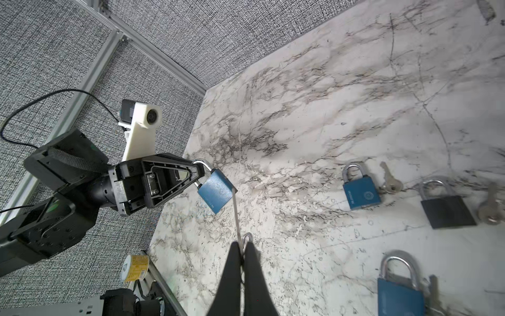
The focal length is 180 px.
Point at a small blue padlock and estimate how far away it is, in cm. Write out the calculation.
Location: (362, 194)
Opposite edges: (351, 162), (366, 206)
Span in pixels = sqrt((366 - 351)^2 + (206 - 162)^2) = 46 px
Actual span ≈ 6.2 cm
Distance from the camera = focal length * actual span / span in pixels = 180 * 6.2 / 46 = 24.3 cm
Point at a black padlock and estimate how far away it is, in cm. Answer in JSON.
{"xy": [446, 210], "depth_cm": 18.3}
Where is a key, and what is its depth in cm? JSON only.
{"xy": [393, 186], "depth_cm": 22.7}
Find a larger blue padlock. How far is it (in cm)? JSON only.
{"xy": [400, 300], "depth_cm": 18.0}
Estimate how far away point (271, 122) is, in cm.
44.5
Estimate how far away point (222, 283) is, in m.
0.066
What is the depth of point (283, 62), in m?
0.504
